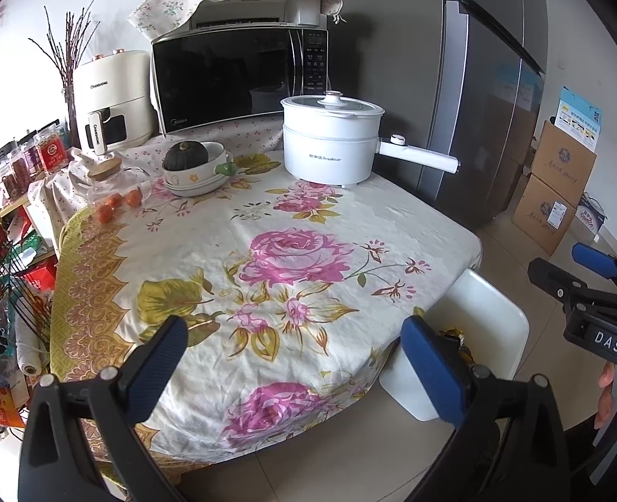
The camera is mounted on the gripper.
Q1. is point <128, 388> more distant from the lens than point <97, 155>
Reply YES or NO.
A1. NO

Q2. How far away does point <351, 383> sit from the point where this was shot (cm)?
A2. 31.5 centimetres

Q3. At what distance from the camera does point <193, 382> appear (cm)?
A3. 23.6 centimetres

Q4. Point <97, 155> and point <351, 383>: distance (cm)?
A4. 73.8 centimetres

